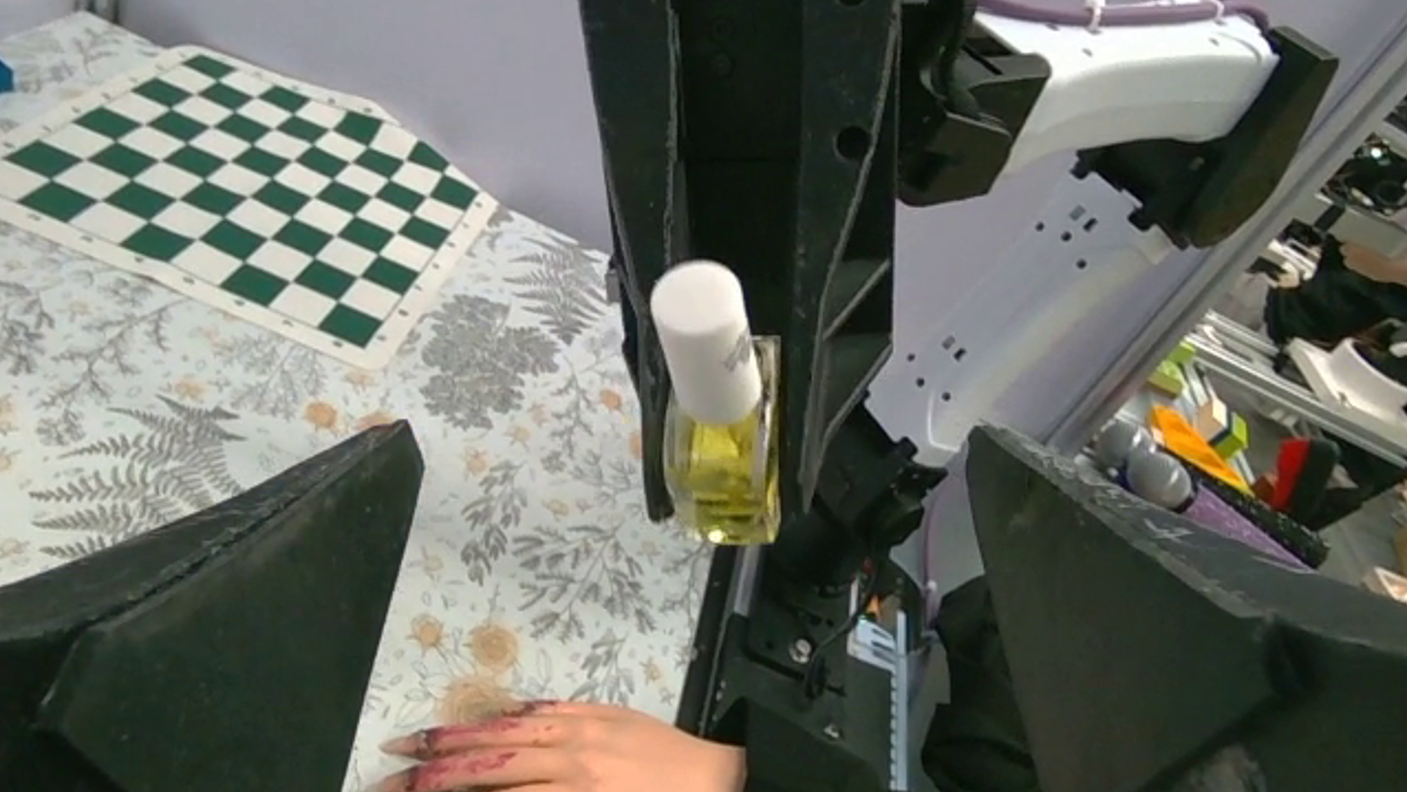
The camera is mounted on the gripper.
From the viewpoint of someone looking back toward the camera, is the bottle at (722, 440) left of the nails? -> Yes.
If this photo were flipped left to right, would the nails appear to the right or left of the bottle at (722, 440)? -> Right.
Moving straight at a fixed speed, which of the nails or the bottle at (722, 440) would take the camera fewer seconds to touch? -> The bottle.
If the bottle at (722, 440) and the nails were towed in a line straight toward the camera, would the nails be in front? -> No.
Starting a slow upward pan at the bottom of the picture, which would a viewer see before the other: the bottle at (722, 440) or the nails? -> The nails.
